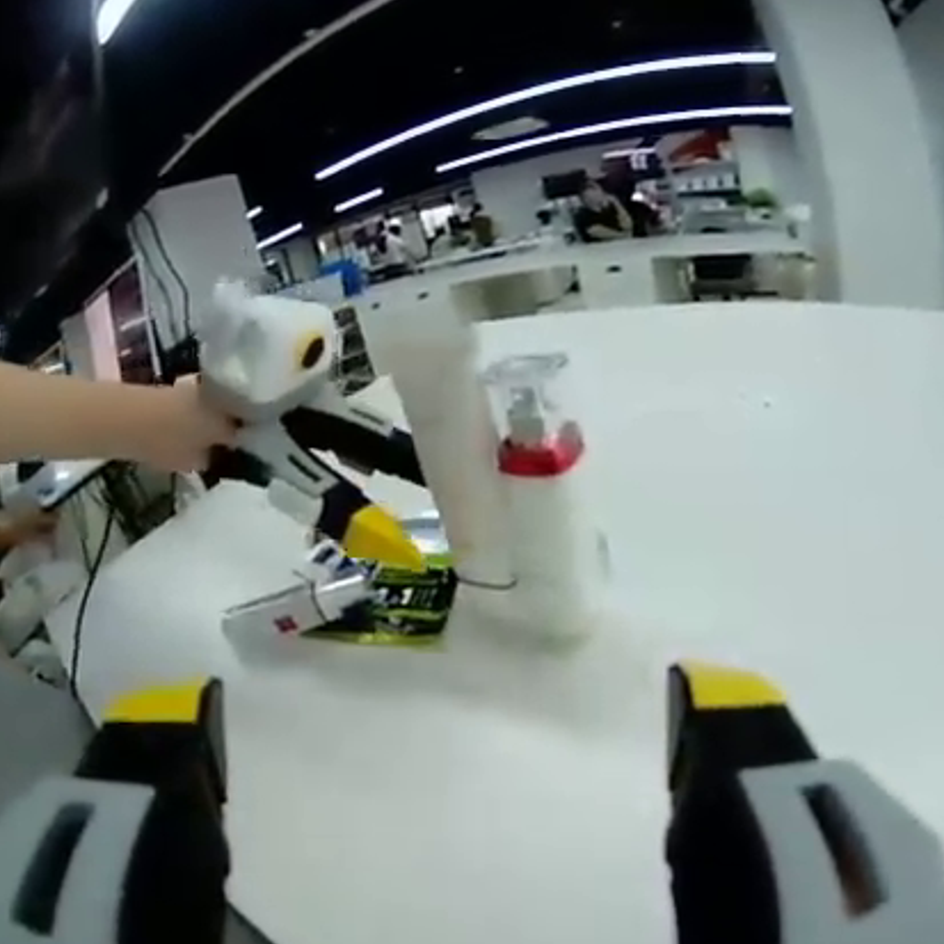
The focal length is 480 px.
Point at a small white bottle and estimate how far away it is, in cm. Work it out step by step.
Position in the image: (556, 552)
Opposite edges: (504, 503), (584, 494)
Span in the image = √((584 - 504)² + (503 - 494)²) = 81 px
Real span ≈ 3.9 cm
Distance from the camera = focal length · real span / span in the image = 480 · 3.9 / 81 = 23.1 cm
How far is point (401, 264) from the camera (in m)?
4.874
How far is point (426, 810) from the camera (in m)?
0.190
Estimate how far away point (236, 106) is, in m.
2.774
